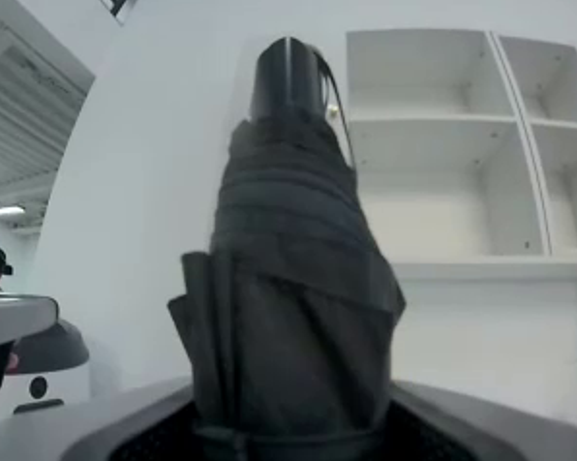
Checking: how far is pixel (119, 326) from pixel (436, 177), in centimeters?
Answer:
Approx. 111.6 centimeters.
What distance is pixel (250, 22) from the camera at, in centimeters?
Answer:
Approx. 119.1 centimeters.
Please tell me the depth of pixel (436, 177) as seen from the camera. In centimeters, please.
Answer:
Approx. 77.7 centimeters.
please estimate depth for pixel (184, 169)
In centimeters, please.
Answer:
Approx. 100.4 centimeters.
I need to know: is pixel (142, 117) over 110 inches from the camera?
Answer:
No.
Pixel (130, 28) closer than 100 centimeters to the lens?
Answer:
No.
